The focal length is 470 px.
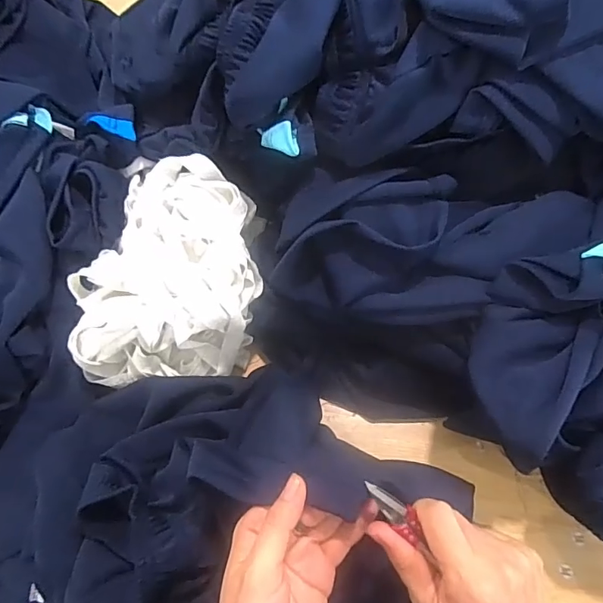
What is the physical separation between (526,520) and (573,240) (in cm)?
25.9

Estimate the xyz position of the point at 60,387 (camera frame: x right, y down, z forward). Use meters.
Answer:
(-0.240, 0.086, 0.468)

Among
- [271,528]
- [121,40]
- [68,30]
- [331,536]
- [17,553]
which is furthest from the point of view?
[68,30]

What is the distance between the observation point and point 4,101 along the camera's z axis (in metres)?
0.507

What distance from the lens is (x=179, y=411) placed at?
17.62 inches

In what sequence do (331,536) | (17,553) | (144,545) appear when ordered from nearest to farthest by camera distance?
(331,536) < (144,545) < (17,553)

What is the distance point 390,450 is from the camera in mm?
466

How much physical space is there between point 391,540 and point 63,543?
290mm

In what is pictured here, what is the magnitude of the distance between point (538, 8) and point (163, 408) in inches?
17.50

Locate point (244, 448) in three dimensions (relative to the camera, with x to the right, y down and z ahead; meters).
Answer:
(-0.052, 0.132, 0.421)

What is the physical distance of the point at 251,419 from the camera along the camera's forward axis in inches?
17.18

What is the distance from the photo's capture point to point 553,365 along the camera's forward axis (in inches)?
12.95

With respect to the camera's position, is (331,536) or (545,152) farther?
(545,152)

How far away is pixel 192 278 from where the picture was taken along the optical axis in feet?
1.339

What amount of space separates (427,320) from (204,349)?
213 millimetres

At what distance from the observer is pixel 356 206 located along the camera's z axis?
0.410m

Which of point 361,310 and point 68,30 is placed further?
point 68,30

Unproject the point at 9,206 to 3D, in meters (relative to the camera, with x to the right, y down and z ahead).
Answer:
(-0.280, -0.091, 0.451)

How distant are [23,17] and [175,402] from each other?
0.555 metres

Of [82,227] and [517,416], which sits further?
[82,227]

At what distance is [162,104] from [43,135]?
13.7 centimetres

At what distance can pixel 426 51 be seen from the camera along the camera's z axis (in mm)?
366

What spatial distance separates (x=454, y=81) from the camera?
37.3 cm
